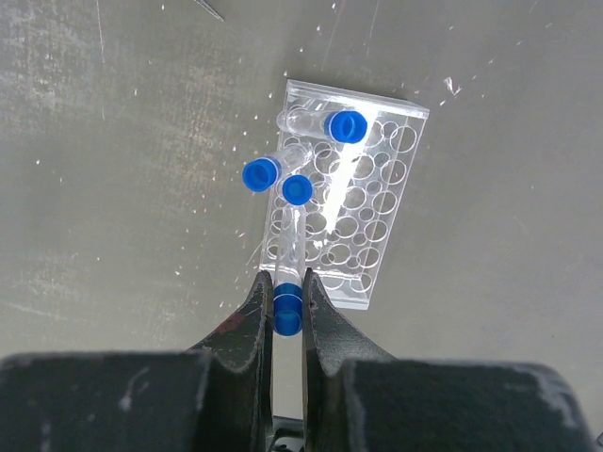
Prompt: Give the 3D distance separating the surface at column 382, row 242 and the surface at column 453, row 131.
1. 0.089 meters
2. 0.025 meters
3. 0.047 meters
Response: 1

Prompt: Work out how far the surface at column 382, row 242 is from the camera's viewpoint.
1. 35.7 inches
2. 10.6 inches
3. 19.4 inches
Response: 2

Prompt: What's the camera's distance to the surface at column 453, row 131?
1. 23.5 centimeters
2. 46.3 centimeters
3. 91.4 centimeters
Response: 1

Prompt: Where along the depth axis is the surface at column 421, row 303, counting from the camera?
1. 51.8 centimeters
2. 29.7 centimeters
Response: 2

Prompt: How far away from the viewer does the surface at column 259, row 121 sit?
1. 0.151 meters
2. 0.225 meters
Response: 2

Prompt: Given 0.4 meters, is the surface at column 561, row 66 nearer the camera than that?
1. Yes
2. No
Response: 1

